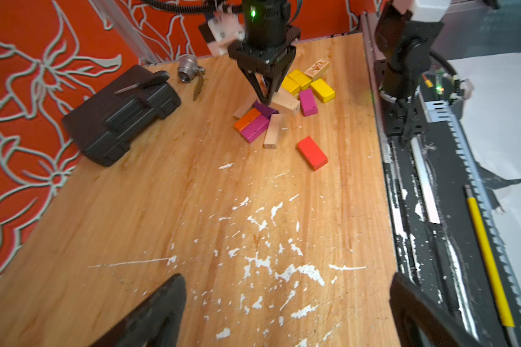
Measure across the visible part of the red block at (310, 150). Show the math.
Physical size ≈ 6.3 cm
Endpoints: (302, 139), (322, 166)
Size in the image = √((322 - 302)² + (166 - 139)²) = 34 px
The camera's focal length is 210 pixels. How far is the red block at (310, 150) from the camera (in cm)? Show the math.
Distance = focal length × physical size / size in the image = 210 × 6.3 / 34 = 38.9 cm
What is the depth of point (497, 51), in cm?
42.2
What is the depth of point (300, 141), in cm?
39.2
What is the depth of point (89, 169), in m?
0.497
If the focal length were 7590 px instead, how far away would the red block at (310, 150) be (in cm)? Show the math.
Distance = focal length × physical size / size in the image = 7590 × 6.3 / 34 = 1406.4 cm
